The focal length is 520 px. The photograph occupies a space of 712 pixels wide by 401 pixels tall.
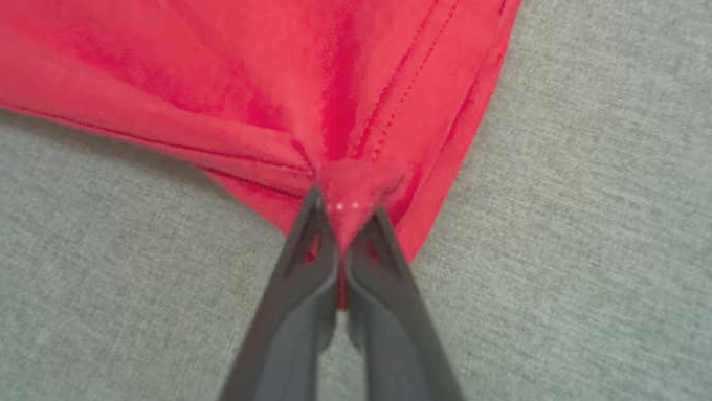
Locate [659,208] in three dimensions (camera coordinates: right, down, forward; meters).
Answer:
(0.076, 0.002, 0.135)

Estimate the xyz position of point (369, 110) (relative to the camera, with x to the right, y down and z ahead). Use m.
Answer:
(0.003, -0.023, 0.129)

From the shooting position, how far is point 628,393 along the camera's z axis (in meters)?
0.126

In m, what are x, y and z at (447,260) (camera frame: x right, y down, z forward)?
(0.023, 0.015, 0.134)

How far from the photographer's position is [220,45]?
0.141 meters

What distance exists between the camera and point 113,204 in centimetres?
14.2

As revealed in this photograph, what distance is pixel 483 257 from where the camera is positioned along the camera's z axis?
0.134 m

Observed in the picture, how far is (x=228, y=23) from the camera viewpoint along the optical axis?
5.63 inches

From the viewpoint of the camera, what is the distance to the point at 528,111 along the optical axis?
0.464ft

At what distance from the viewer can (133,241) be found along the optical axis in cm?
14.0

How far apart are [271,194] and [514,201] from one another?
0.205 ft

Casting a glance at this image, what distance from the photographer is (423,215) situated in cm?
12.9

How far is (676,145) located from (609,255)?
0.117ft

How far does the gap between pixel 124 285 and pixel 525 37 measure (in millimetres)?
131

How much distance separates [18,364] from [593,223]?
157mm

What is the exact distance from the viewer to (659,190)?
0.136 meters

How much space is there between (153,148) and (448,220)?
8.1 cm

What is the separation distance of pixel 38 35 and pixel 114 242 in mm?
69
